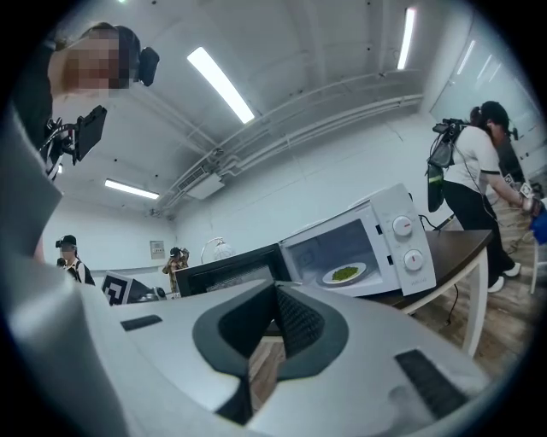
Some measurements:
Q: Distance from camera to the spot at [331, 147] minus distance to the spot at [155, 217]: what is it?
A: -0.83 meters
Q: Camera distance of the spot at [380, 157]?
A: 2.05 meters
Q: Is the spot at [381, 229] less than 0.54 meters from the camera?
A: yes
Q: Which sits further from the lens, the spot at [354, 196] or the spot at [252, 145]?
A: the spot at [252, 145]
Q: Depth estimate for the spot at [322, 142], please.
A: 2.51 meters
